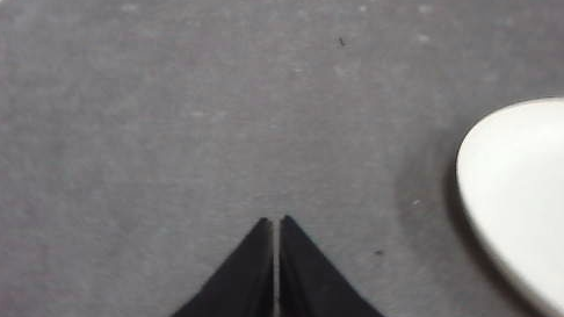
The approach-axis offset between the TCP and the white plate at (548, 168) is 18.8 centimetres.
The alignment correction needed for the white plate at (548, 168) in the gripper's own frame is 16.6 centimetres to the right and 8.0 centimetres down.
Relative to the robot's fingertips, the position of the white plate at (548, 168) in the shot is higher.
